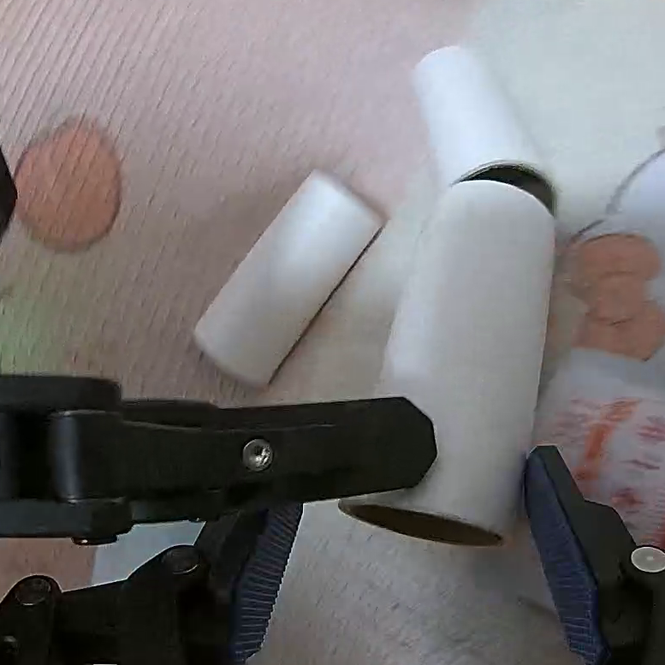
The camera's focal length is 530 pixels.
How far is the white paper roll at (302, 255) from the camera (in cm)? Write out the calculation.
Physical size ≈ 9.6 cm
Edge pixels: (221, 368), (349, 192)
Size in pixels = √((349 - 221)² + (368 - 192)²) = 218 px
Depth = focal length · physical size / size in pixels = 530 · 9.6 / 218 = 23.3 cm
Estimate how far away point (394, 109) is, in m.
0.247
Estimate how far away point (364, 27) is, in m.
0.238
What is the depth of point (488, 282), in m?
0.128
